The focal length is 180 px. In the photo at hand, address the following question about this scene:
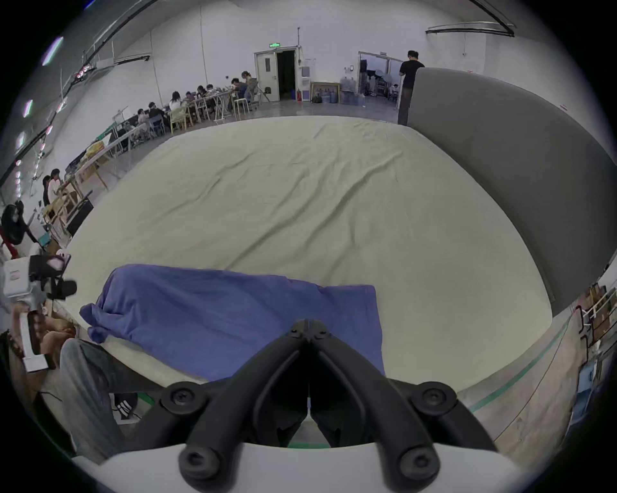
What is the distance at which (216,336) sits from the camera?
0.22 metres

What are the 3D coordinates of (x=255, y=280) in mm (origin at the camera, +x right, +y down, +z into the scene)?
(-83, 53, 280)

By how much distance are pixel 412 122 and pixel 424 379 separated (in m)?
1.47

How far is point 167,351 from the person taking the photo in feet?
0.64

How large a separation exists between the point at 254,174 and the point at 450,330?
0.59 m

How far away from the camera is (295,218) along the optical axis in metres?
0.37

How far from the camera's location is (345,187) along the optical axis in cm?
44.2

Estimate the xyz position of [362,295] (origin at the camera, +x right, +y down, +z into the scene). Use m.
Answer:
(0.083, 0.074, 0.265)

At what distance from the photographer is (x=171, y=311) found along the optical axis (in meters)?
0.23

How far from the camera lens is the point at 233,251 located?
31.8cm

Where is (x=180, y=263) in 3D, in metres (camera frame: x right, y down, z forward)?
(-0.250, 0.032, 0.302)

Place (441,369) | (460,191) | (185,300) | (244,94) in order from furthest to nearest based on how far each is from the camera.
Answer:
(244,94) → (460,191) → (185,300) → (441,369)

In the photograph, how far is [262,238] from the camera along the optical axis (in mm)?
337

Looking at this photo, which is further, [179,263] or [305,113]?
[305,113]

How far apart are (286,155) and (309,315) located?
52.8cm

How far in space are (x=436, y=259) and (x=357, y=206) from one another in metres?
0.21

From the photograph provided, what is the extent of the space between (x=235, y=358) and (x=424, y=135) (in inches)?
54.82

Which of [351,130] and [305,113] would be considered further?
[305,113]

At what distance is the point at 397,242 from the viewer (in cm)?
33.1

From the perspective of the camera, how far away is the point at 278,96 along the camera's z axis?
16.779 feet

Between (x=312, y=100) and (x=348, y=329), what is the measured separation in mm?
6835

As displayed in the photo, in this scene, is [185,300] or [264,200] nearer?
[185,300]

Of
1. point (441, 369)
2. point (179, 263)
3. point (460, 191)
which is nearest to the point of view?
point (441, 369)
